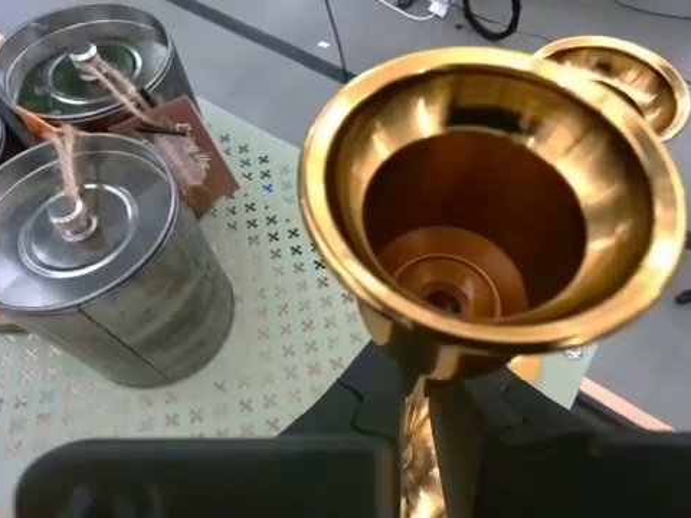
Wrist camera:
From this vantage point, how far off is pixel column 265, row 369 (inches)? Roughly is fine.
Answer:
~9 in
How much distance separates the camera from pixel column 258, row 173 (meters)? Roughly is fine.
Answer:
~0.29 m
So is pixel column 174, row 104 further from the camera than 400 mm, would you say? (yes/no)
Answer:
no
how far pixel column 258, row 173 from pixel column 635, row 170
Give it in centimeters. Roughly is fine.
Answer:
~24 cm
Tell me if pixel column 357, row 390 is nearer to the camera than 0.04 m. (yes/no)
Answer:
no
